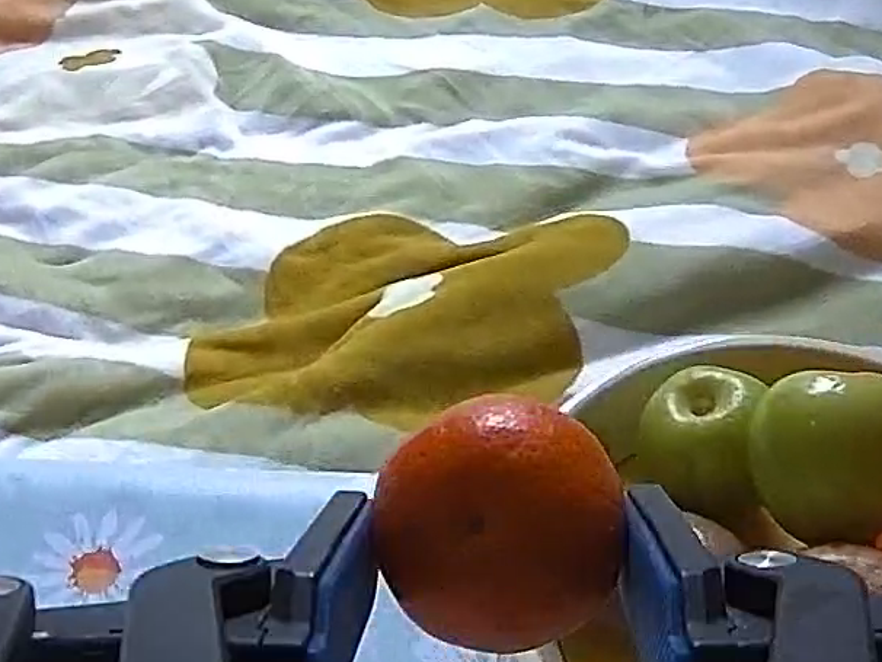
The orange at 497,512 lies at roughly 13.4 cm from the camera.
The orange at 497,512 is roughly 3.3 cm across.
